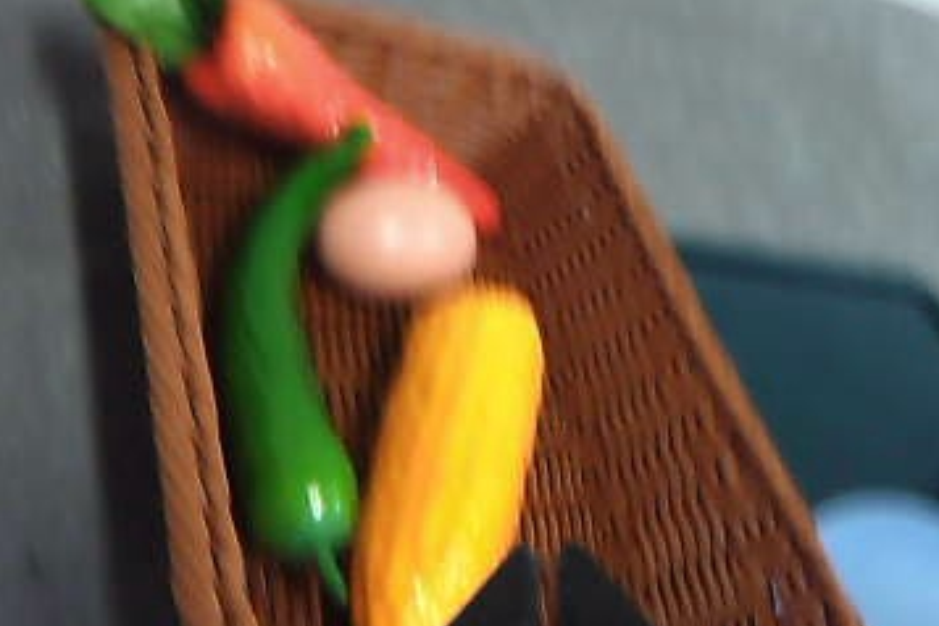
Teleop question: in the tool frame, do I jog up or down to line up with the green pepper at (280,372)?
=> down
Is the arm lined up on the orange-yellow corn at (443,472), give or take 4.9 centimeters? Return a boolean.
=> false
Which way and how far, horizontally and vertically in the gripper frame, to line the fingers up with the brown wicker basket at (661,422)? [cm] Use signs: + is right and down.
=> [3.8, 11.4]
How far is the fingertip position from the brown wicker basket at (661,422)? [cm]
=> 28.8
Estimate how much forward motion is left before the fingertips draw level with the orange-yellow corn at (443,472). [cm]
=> 18.6
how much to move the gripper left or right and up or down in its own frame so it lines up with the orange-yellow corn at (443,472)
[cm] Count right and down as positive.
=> [-3.0, 9.2]
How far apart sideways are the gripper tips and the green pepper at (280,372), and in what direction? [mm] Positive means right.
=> -77
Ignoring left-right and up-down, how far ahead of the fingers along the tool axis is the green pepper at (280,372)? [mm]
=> 203
